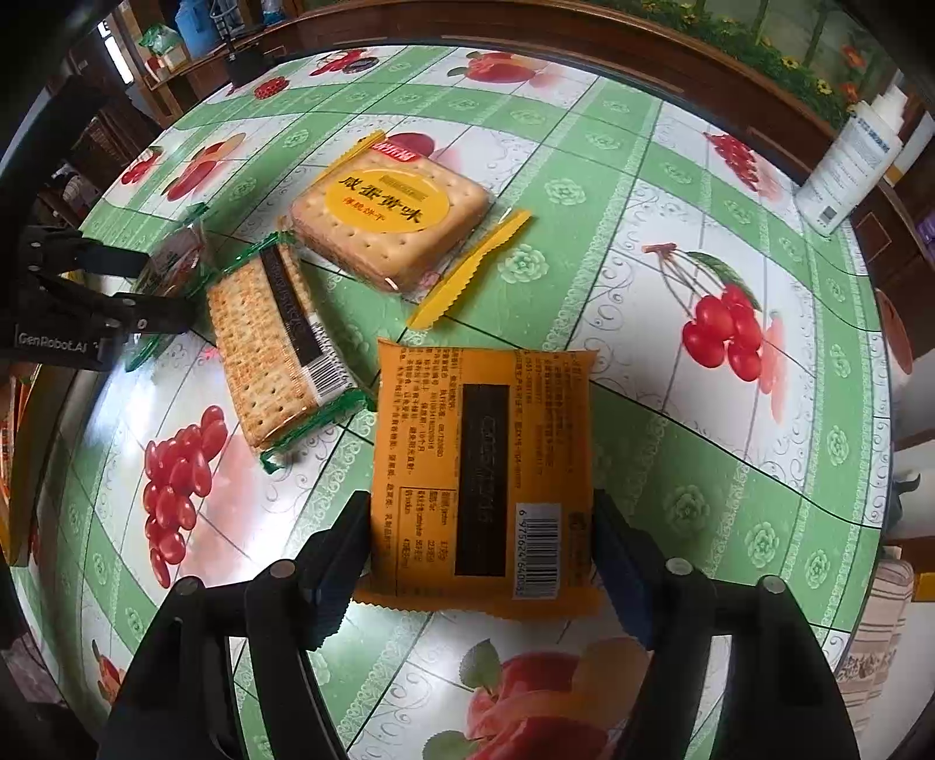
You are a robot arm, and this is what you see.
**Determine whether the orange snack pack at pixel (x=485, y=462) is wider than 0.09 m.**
no

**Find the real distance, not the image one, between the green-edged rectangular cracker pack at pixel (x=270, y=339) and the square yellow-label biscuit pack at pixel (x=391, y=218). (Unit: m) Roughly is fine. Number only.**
0.06

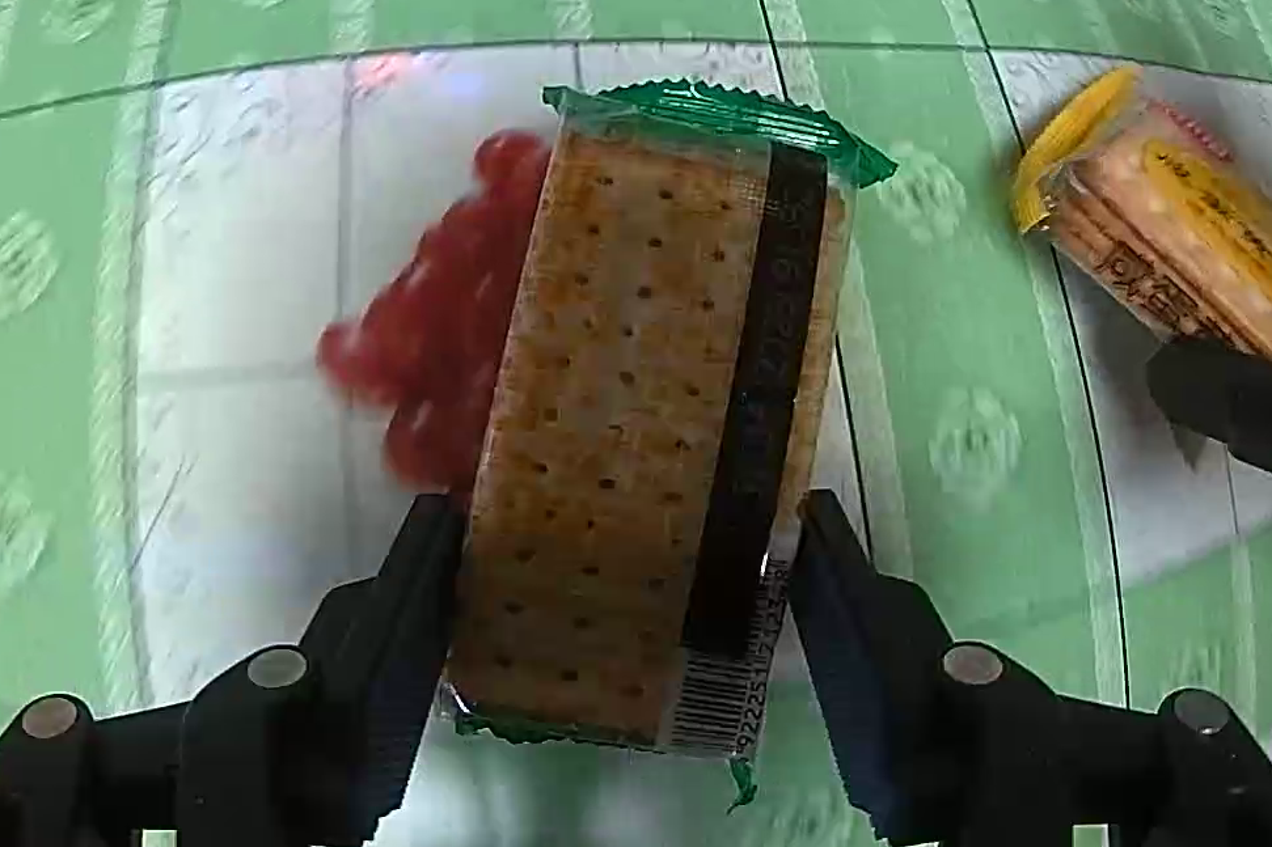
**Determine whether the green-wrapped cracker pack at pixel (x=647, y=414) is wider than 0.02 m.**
yes

